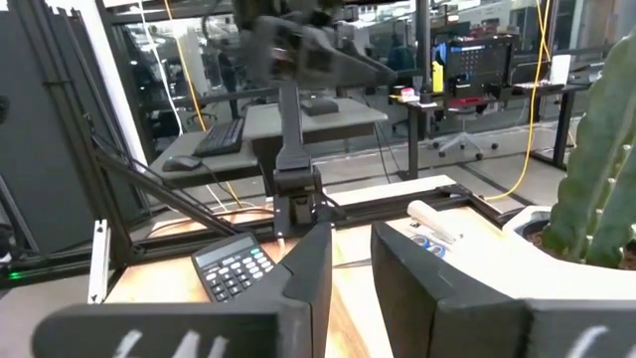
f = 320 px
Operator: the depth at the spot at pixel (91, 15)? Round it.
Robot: The depth of the spot at pixel (91, 15) is 294 cm.
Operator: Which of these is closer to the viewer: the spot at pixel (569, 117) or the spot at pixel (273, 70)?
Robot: Out of the spot at pixel (569, 117) and the spot at pixel (273, 70), closest to the camera is the spot at pixel (273, 70).
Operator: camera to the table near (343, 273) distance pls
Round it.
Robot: The camera depth at the table near (343, 273) is 55 cm.
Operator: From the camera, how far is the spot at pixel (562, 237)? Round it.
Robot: The spot at pixel (562, 237) has a depth from the camera of 34 cm.
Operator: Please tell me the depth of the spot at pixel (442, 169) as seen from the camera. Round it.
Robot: The distance from the camera to the spot at pixel (442, 169) is 317 cm.
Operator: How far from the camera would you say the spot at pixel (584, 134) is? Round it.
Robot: From the viewpoint of this photo, the spot at pixel (584, 134) is 31 cm away.
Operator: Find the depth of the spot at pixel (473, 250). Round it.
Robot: The spot at pixel (473, 250) is at a depth of 57 cm.
